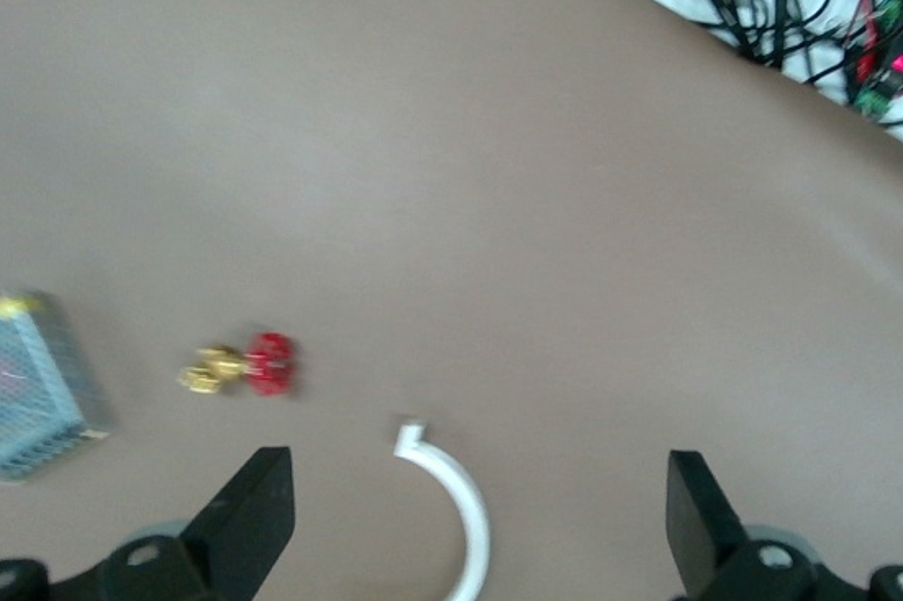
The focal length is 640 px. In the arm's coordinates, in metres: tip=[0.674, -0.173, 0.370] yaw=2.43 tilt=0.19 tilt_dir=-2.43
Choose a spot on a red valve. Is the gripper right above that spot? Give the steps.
Red valve: pixel (261, 361)
Where the gripper would land: (496, 364)
Offset right in the picture: about -0.181 m
Offset up in the picture: about 0.010 m
Picture right, in the arm's axes = (cos(yaw), sin(yaw)) = (cos(2.43), sin(2.43)) = (-0.757, 0.653)
Picture up, in the arm's axes = (-sin(yaw), cos(yaw)) = (-0.653, -0.757)
Move = offset right * picture right + offset up * picture up = -0.181 * (-0.757, 0.653) + 0.010 * (-0.653, -0.757) = (0.130, -0.126) m
New position = tip + move = (0.674, -0.173) + (0.130, -0.126) = (0.804, -0.299) m
Length of the move = sqrt(0.130^2 + (-0.126)^2) = 0.181 m
Lined up (within 0.02 m)? 0.181 >= 0.02, so no
